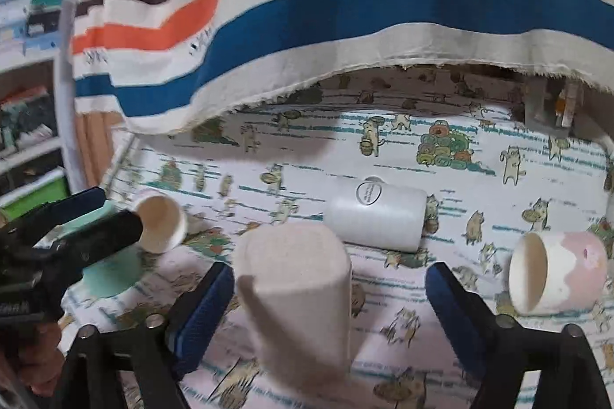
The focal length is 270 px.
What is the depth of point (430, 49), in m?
0.241
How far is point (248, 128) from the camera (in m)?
0.415
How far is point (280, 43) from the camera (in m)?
0.258
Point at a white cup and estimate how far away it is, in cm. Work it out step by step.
Pixel: (370, 212)
Edges: (327, 203), (423, 221)
Apparent size = sqrt((423 - 327)**2 + (221 - 203)**2) = 98 px
Real size ~ 10.7 cm
Distance = focal length * real size / apparent size = 270 * 10.7 / 98 = 29.5 cm
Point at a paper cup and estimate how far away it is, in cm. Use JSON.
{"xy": [164, 220], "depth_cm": 32.2}
